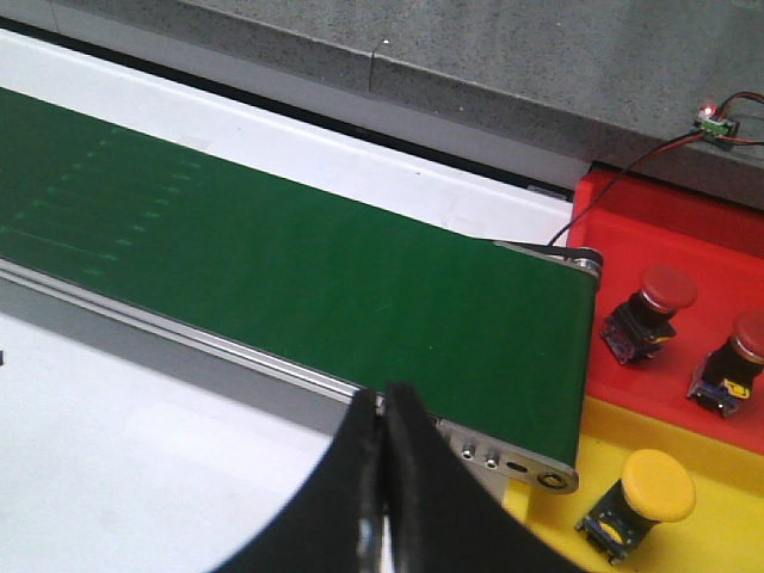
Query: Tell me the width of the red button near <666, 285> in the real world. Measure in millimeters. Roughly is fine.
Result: approx. 37 millimeters
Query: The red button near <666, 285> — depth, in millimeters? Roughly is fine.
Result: approx. 403 millimeters
